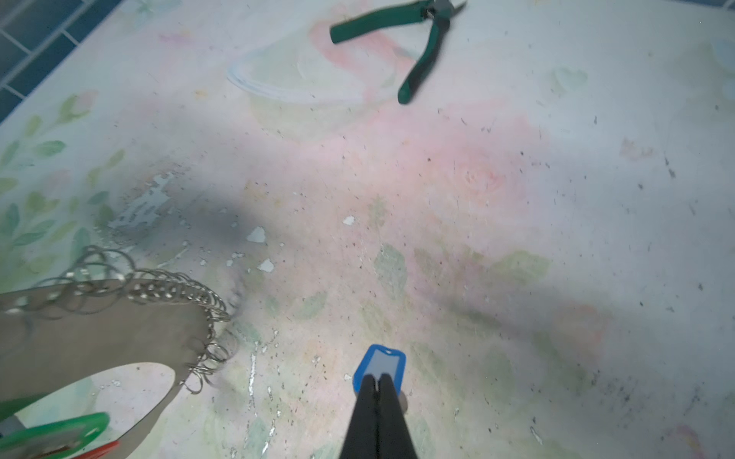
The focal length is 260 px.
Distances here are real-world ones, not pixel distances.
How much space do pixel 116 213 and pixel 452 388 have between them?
41.1 cm

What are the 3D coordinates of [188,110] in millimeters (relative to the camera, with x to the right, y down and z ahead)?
(-251, -165, 350)

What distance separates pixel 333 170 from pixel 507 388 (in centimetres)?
25.3

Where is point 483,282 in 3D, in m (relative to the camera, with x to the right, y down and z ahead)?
(0.099, 0.036, 0.235)

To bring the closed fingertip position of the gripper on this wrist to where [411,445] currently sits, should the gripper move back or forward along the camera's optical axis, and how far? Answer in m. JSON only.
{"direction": "back", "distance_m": 0.031}

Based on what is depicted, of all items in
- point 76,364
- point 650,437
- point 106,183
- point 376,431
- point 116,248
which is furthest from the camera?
point 106,183

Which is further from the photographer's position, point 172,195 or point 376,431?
point 172,195

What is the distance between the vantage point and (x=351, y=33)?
349 millimetres

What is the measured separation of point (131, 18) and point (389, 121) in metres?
0.493

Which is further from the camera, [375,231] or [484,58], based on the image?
[484,58]

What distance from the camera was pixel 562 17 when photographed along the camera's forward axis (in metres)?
0.322

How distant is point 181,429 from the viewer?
0.226 metres

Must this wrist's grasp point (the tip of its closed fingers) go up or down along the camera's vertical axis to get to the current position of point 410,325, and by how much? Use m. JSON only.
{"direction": "down", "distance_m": 0.020}

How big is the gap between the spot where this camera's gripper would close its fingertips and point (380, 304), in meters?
0.145

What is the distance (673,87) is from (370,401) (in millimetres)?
422

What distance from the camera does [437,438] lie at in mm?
202

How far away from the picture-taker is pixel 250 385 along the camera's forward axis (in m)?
0.231

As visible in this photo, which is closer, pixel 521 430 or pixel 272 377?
pixel 521 430

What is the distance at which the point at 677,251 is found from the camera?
0.224 m

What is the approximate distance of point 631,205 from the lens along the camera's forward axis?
24.0cm

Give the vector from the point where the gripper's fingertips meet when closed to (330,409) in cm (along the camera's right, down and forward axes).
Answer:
(-3.5, 8.3, 12.3)

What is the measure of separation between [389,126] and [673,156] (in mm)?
281

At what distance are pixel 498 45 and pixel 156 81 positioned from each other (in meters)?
0.473

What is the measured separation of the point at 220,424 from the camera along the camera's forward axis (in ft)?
0.734

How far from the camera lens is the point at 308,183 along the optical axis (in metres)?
0.290

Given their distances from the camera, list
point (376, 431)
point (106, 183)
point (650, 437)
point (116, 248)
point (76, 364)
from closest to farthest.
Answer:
point (376, 431) < point (76, 364) < point (650, 437) < point (116, 248) < point (106, 183)

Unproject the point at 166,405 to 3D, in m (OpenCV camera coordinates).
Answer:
(-0.187, 0.139, 0.232)
